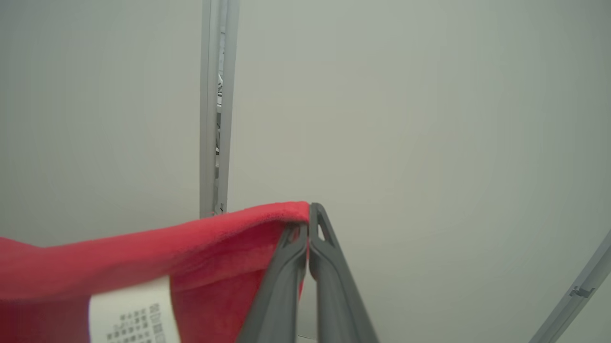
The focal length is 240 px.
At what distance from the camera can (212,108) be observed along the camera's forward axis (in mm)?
501

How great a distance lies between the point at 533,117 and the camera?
412 millimetres

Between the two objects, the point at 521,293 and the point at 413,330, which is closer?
the point at 521,293

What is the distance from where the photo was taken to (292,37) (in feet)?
1.440

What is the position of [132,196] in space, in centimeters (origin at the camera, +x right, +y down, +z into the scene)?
(-44.5, 1.7, 60.3)

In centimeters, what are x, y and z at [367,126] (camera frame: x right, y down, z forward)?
(12.9, -13.5, 49.3)

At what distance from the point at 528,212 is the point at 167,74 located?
32.10 inches

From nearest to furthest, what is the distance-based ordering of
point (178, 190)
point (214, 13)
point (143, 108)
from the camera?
point (214, 13) → point (143, 108) → point (178, 190)

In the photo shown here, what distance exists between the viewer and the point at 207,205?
597 millimetres

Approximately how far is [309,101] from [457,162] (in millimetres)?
333

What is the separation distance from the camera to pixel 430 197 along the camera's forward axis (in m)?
0.534

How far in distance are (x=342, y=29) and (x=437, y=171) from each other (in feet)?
1.124

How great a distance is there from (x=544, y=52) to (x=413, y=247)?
0.446 m

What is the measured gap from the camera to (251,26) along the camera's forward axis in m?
0.438

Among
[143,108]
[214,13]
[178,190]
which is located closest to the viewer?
[214,13]

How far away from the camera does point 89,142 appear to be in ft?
1.809

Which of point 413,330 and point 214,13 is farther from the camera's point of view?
point 413,330

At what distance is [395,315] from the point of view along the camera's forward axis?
648 millimetres

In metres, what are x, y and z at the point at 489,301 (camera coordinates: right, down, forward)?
(0.459, 0.277, 0.572)

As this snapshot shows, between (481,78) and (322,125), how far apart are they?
0.977ft

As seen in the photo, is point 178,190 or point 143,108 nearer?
point 143,108

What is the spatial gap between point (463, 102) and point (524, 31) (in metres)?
0.138

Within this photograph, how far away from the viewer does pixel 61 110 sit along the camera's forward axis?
0.518 meters
